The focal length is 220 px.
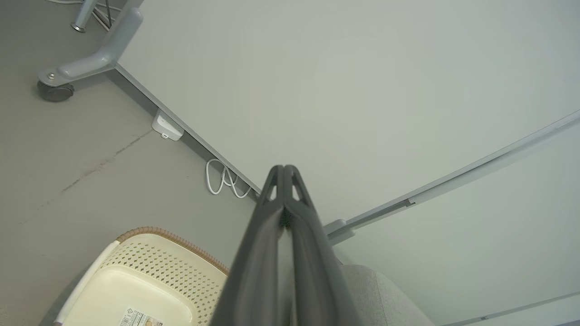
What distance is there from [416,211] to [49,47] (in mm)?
1282

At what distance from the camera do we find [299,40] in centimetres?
55.5

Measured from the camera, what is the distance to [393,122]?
656mm

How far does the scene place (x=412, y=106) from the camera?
62.7cm

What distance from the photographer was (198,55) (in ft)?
1.931

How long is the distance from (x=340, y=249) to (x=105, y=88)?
42.01 inches

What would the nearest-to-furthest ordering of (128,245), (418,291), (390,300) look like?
1. (128,245)
2. (390,300)
3. (418,291)

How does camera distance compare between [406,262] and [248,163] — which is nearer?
[248,163]

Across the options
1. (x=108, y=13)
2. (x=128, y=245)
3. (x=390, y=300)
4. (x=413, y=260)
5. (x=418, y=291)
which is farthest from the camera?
(x=418, y=291)

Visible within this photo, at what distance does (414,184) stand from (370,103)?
362 mm

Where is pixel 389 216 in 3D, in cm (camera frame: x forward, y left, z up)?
(87.1, -39.5, -24.3)

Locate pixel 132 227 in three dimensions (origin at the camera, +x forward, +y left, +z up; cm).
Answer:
(50.1, 36.7, -16.8)

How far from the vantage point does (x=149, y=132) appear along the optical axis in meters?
0.672

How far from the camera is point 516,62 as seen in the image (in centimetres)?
54.1

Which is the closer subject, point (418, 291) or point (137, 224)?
point (137, 224)

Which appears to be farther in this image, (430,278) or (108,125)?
(430,278)

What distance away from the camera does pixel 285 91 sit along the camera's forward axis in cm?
62.8

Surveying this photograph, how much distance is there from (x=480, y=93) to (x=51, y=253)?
104.0 centimetres

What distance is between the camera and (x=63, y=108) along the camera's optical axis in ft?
1.666

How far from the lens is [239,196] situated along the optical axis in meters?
0.842

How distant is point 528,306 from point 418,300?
64.9cm

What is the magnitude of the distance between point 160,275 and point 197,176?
12.94 inches

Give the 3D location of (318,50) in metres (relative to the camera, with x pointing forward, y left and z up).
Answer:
(0.565, -0.073, 0.271)
